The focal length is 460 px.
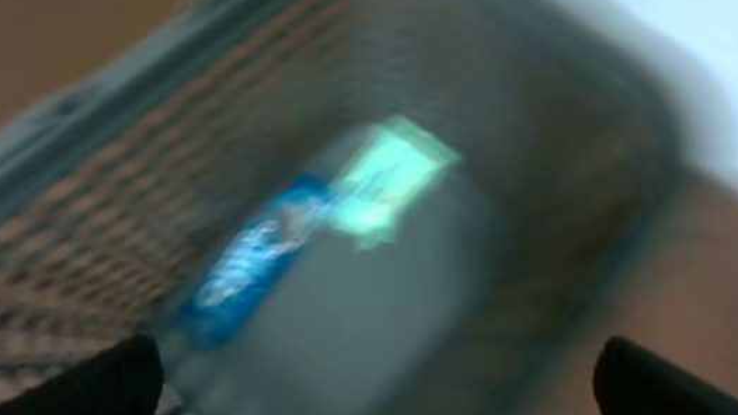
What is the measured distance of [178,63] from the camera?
0.285m

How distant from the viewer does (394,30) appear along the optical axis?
15.34 inches

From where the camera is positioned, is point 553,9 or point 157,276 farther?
point 157,276

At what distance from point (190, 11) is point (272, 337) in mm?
307

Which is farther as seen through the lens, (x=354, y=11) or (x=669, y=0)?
(x=669, y=0)

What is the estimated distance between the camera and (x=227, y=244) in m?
0.470

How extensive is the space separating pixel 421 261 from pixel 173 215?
0.807 ft

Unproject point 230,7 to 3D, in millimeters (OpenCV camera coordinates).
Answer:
(-86, -125, 282)

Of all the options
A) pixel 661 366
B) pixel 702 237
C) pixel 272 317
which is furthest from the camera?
pixel 702 237

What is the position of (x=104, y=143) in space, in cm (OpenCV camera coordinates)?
(-16.4, -4.0, 28.2)

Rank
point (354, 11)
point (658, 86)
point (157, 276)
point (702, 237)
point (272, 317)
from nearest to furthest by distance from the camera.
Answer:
point (658, 86)
point (354, 11)
point (157, 276)
point (272, 317)
point (702, 237)

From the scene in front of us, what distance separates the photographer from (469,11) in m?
0.317

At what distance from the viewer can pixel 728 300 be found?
51.2 centimetres

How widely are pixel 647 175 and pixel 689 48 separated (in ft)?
0.994

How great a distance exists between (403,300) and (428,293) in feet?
0.089

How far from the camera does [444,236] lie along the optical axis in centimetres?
49.2

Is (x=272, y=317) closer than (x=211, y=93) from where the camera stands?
No

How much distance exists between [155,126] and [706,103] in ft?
1.832

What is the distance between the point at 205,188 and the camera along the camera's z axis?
38.8cm

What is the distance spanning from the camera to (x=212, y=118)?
1.107ft

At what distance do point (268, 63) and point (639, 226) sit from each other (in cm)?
27.5

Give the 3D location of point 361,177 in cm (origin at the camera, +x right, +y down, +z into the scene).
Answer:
(-0.9, -3.4, 50.8)

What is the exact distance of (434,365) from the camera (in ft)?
1.457
